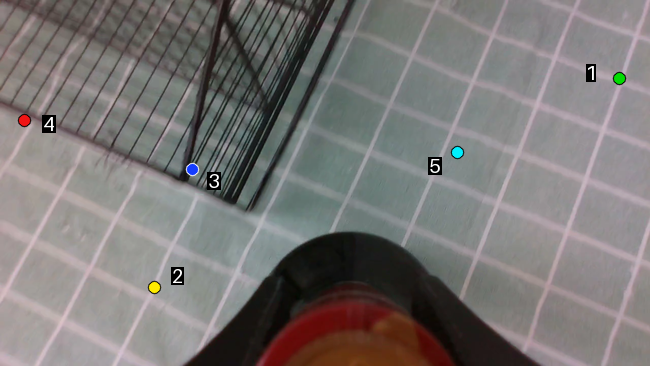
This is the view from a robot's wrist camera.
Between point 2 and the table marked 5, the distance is 9.5 inches.
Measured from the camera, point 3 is 13.5 inches away.
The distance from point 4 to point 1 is 18.2 inches.
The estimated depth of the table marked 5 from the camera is 13.5 inches.
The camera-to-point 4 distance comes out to 14.3 inches.
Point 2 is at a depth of 12.9 inches.
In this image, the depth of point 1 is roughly 13.8 inches.
